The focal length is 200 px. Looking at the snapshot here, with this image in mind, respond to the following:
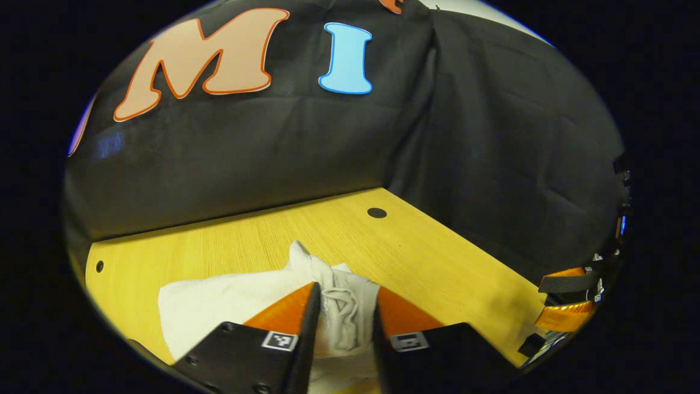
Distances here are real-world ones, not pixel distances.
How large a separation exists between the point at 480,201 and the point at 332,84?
0.693m

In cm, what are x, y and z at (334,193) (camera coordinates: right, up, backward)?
(-4.6, 1.1, -54.9)

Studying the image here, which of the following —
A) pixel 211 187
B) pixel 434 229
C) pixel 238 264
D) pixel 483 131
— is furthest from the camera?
pixel 483 131

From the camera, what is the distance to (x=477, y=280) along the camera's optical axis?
0.973 ft

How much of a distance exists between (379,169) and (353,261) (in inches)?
14.76

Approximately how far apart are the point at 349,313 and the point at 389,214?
1.355ft

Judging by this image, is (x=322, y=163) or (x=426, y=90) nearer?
(x=322, y=163)

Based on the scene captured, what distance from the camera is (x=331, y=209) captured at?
50.3 centimetres

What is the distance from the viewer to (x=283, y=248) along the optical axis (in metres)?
0.344

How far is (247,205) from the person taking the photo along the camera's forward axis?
0.422 metres

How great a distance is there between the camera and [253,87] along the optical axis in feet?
0.937

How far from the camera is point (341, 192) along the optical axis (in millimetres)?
566

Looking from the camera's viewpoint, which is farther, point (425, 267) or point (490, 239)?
point (490, 239)

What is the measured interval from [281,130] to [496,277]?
0.608 metres

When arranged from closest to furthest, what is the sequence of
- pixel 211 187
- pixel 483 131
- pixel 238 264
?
1. pixel 238 264
2. pixel 211 187
3. pixel 483 131

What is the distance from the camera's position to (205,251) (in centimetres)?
29.0

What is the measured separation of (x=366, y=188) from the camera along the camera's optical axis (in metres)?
0.618

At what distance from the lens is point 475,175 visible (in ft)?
2.071

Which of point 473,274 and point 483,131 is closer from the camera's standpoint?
point 473,274

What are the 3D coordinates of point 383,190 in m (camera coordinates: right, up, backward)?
(0.116, 0.025, -0.649)

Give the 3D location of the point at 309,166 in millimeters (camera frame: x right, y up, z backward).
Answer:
(-98, 84, -453)

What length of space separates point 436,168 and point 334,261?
612 mm

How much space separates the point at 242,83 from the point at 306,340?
428 millimetres
